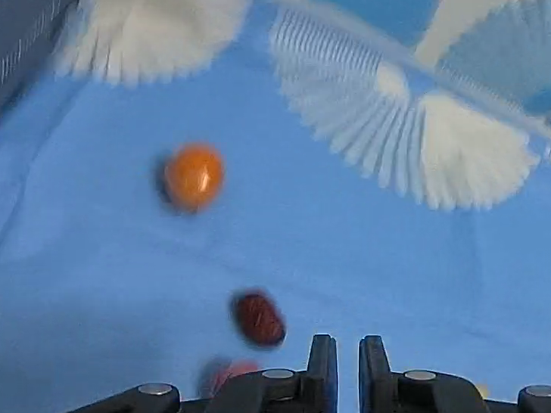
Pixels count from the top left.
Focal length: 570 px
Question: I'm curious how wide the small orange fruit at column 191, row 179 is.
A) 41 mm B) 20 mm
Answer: A) 41 mm

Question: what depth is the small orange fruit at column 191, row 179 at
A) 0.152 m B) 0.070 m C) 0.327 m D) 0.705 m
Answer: C) 0.327 m

